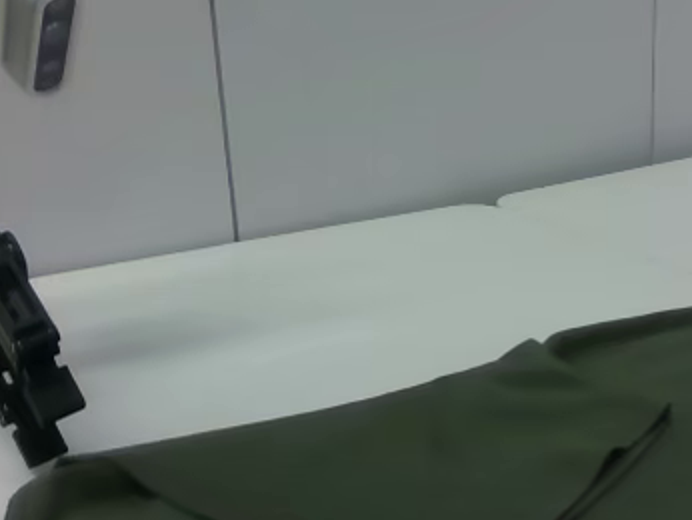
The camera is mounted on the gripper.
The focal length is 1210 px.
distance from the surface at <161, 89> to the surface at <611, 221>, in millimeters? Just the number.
336
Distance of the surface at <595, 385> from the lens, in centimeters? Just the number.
57.4
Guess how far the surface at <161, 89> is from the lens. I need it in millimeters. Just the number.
858
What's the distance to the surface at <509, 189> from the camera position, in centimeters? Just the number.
99.7
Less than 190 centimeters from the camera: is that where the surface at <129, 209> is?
yes
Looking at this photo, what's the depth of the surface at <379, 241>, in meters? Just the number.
0.878
